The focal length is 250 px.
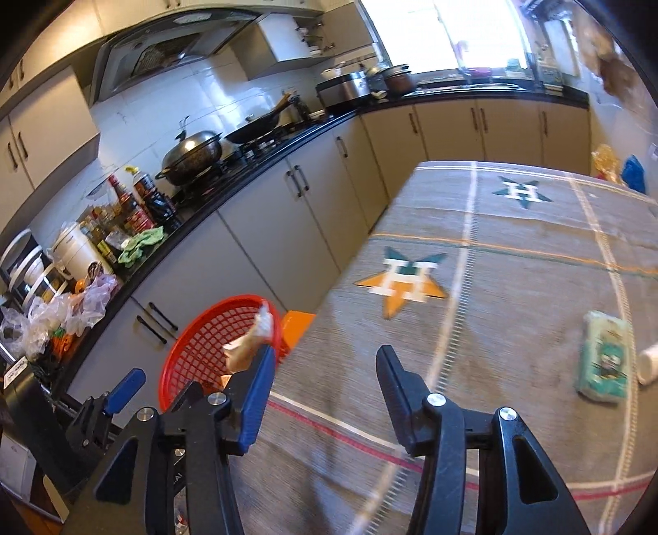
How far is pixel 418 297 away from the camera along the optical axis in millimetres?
243

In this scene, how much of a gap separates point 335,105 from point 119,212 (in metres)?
1.377

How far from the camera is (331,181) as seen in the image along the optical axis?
120.1 centimetres

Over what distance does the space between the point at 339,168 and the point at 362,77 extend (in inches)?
29.33

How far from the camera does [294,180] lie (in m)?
1.005

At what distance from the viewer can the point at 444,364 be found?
18.4 cm

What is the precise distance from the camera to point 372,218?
5.215 ft

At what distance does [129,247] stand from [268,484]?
816mm

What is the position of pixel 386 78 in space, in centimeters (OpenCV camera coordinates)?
(43.2, -143.5, 128.9)

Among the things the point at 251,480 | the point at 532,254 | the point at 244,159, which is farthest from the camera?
the point at 244,159

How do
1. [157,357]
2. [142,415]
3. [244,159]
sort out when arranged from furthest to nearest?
[244,159], [157,357], [142,415]

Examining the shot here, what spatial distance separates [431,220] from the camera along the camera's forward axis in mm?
323

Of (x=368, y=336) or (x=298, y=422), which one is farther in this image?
(x=368, y=336)

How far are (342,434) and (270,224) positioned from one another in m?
0.882

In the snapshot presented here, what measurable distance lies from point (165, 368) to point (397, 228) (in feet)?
1.286

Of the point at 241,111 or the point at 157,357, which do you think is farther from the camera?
the point at 241,111

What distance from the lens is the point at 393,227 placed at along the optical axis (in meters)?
0.341

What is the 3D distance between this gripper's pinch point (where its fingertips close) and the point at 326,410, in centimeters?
9.3

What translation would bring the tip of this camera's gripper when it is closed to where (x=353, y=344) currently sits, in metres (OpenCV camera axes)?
(0.026, 0.019, 0.102)

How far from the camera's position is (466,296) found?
0.220 meters

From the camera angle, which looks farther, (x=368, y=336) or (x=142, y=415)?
(x=368, y=336)

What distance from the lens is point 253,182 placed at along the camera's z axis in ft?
2.801

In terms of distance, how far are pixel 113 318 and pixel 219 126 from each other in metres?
1.218

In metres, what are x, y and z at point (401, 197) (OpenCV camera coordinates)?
(0.129, -0.146, 0.392)

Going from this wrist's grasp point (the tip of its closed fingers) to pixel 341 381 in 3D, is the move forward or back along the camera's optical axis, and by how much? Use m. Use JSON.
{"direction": "forward", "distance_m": 0.078}

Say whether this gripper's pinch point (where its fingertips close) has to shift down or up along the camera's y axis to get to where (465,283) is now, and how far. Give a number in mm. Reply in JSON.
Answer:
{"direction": "up", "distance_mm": 38}

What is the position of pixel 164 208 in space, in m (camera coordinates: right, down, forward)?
(-0.605, -0.285, 0.784)
